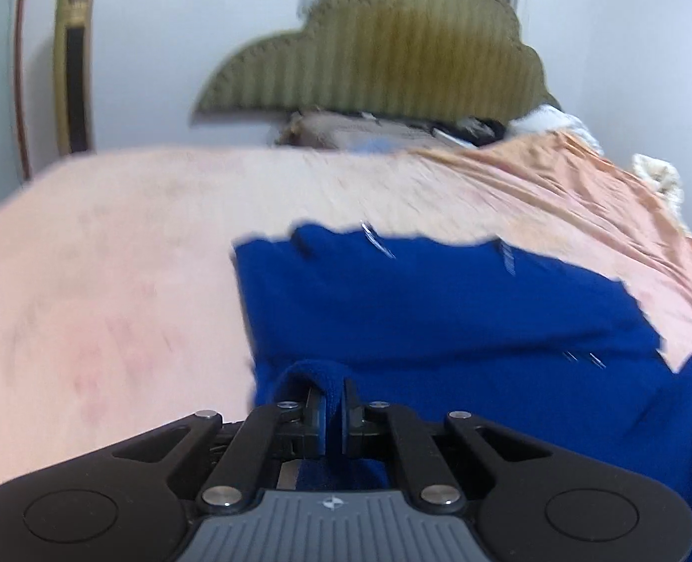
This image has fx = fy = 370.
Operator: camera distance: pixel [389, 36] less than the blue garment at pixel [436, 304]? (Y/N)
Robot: N
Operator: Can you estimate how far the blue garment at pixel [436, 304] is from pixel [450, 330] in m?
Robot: 0.033 m
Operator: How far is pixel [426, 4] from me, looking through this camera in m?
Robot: 1.289 m
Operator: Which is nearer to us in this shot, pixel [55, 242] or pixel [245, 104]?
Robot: pixel [55, 242]
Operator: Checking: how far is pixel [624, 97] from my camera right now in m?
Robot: 1.608 m
